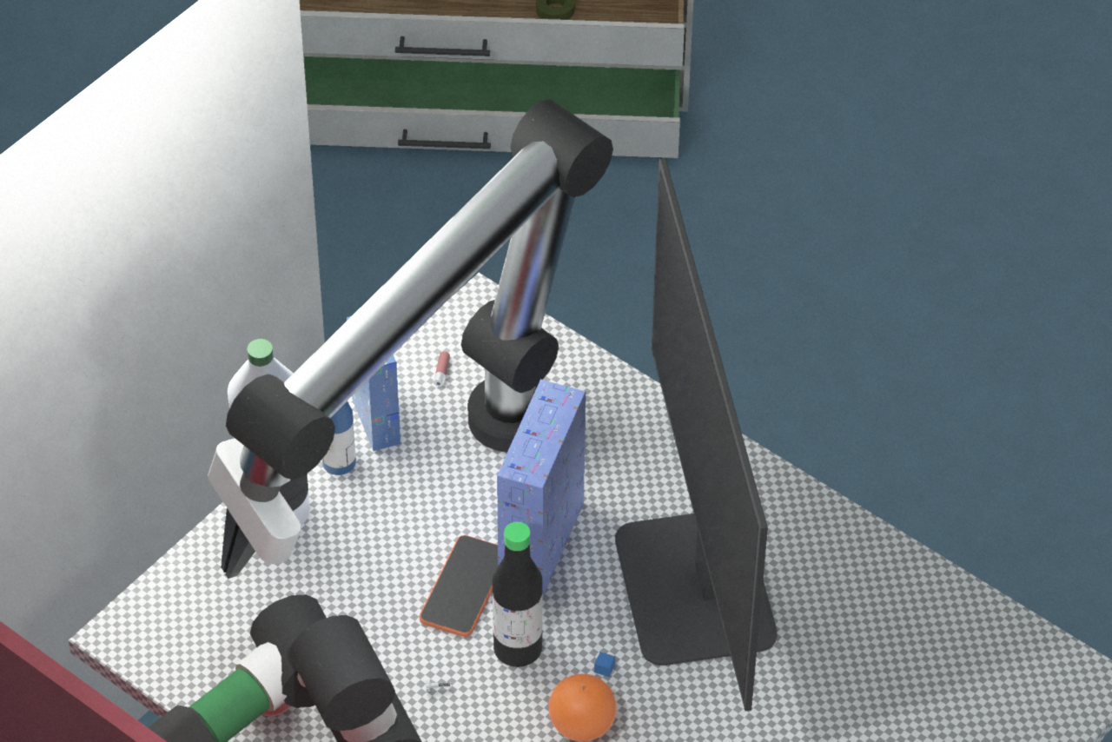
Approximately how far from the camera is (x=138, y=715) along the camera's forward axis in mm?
4958

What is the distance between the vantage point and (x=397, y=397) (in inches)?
163.48

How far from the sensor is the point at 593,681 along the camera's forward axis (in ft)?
12.793

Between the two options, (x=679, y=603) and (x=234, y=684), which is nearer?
(x=234, y=684)

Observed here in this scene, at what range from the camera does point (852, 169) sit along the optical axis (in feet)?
18.769

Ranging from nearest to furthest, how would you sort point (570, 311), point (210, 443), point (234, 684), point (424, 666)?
point (234, 684)
point (424, 666)
point (210, 443)
point (570, 311)

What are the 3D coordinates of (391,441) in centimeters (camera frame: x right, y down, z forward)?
(-21.2, 9.1, 421.4)

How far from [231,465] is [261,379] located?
147 mm

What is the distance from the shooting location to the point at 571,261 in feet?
18.296

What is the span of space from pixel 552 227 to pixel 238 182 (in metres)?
0.610

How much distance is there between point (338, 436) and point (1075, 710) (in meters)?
0.974

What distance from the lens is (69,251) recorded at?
417.9 centimetres

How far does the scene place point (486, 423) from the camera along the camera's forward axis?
4.203 meters

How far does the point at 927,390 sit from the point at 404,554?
1.528 metres

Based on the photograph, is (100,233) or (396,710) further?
(100,233)

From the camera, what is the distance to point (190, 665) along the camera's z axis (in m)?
3.999

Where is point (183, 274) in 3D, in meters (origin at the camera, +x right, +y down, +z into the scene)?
(-0.503, -0.130, 4.429)
